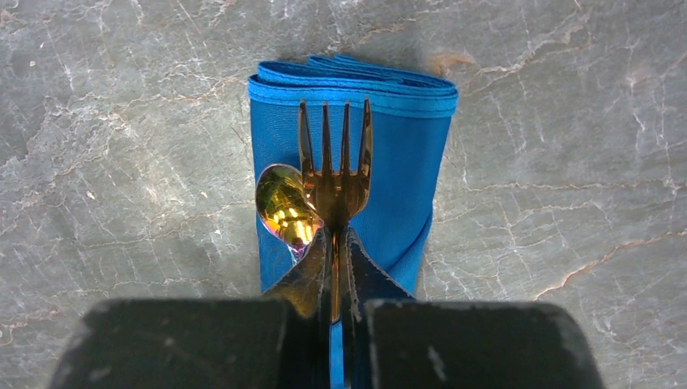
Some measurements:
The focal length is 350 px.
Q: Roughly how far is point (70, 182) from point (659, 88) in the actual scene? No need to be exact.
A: 307 mm
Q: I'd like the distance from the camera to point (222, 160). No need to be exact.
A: 189 mm
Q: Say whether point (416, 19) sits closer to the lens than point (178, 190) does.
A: Yes
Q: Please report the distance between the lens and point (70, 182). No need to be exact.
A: 206 mm
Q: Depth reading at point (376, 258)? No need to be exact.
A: 184 mm
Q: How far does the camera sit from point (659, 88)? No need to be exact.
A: 152 mm
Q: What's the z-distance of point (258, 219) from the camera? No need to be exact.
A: 196 mm
